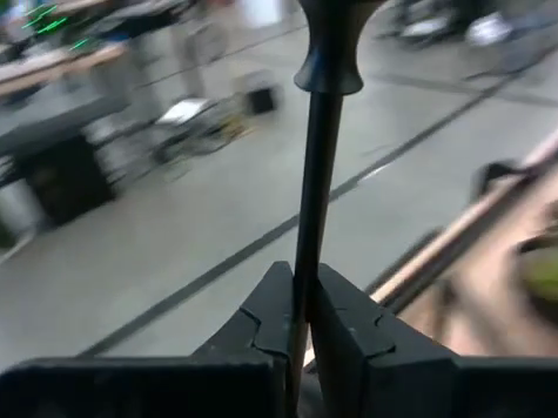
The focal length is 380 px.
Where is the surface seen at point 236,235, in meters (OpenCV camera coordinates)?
(-0.225, 0.139, 1.999)

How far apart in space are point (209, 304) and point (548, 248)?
1427mm

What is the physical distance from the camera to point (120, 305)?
173.0 cm

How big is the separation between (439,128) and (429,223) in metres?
0.975

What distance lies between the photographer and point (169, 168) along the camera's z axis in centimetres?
279.9

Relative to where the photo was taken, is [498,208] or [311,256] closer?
[311,256]

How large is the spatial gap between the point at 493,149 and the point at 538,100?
2.384 ft

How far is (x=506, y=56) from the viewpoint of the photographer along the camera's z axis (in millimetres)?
3205

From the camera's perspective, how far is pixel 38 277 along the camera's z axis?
79.44 inches

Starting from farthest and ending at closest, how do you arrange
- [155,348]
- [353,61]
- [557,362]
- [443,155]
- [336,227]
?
[443,155], [336,227], [155,348], [353,61], [557,362]

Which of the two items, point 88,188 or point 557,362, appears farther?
point 88,188

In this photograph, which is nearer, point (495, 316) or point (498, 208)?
point (495, 316)

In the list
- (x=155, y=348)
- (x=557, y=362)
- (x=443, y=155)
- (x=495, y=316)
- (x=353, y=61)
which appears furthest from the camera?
(x=443, y=155)

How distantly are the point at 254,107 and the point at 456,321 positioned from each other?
120.36 inches

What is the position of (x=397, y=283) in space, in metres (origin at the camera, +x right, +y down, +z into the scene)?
(0.148, 0.093, 0.478)

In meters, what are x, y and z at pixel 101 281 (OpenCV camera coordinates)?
(-0.907, 0.369, 1.902)

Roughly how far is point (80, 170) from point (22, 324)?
3.038ft

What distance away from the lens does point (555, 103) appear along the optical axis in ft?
8.144

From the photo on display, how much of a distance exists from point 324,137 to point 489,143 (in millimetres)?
2519

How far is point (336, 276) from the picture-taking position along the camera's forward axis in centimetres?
9.5

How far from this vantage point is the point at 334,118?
0.246 ft

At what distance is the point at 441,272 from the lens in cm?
49.2

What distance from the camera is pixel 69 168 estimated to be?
2.206 metres
